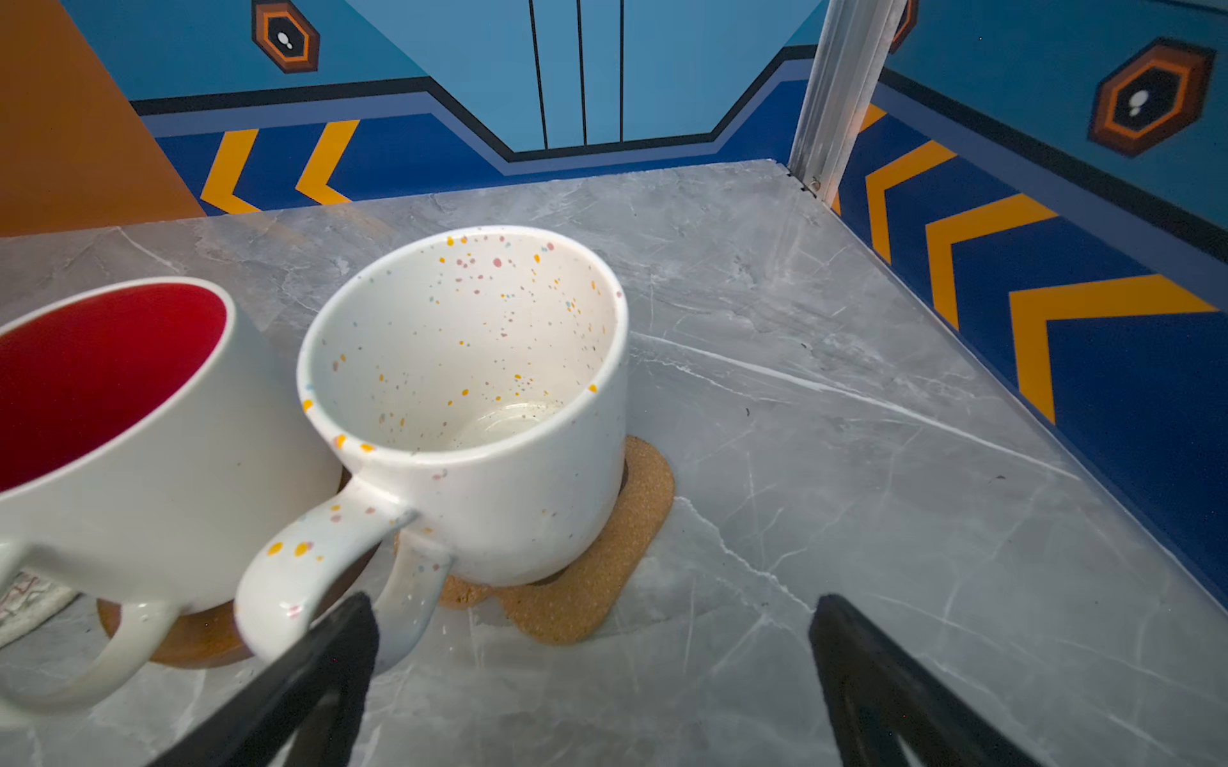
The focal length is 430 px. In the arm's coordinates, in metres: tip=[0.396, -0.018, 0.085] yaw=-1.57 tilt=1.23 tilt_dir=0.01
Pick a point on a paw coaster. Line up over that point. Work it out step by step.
Paw coaster: at (598, 592)
Spot straight below the gripper: (602, 687)
Gap right in the picture ≈ -0.001 m
Gap up in the picture ≈ 0.027 m
Picture right, in the arm's axes = (cos(yaw), sin(yaw)) = (cos(-1.57), sin(-1.57)) = (0.001, -1.000)
Picture up, in the arm's axes = (-sin(yaw), cos(yaw)) = (1.000, 0.001)
Move = gap right × picture right + gap up × picture up = -0.001 × (0.001, -1.000) + 0.027 × (1.000, 0.001) = (0.027, 0.001) m
Target = tip + move = (0.396, -0.018) + (0.027, 0.001) = (0.423, -0.017) m
Distance to move = √(0.027² + 0.001²) = 0.027 m
Lined up already (within 0.02 m)? 0.027 ≥ 0.02, so no
